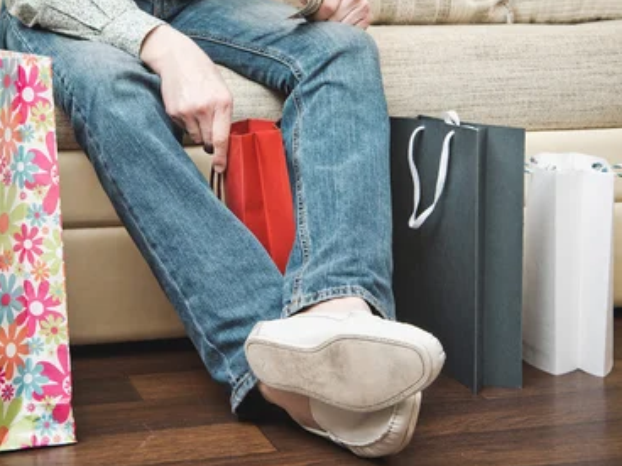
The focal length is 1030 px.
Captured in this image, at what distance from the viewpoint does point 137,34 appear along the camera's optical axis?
4.00ft

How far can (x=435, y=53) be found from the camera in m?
1.57

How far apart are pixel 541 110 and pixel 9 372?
3.02ft

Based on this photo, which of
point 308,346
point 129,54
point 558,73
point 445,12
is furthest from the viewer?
point 445,12

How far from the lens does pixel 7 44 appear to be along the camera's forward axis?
1.39 metres

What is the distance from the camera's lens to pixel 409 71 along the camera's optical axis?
5.07ft

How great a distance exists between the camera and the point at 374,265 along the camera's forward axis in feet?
3.73

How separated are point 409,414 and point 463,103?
68 cm

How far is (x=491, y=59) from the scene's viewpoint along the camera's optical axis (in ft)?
5.20

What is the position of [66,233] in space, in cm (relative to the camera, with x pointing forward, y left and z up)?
(144, 34, 0)

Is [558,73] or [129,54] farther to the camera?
[558,73]

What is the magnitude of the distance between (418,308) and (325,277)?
1.12 ft

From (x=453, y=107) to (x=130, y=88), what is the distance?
0.58 m

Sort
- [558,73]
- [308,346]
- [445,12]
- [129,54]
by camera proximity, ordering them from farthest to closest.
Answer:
1. [445,12]
2. [558,73]
3. [129,54]
4. [308,346]

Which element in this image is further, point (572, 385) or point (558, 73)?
point (558, 73)

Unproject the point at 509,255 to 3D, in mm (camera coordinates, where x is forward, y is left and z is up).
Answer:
(1289, -244, -28)

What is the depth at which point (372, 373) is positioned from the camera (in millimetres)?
976

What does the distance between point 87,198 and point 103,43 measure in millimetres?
264

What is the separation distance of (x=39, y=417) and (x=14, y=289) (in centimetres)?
14

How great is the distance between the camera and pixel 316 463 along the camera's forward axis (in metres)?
1.05

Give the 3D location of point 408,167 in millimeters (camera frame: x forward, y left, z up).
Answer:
(1416, -132, 89)

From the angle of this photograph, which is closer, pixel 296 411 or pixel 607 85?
pixel 296 411

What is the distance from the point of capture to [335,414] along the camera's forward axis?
106 cm
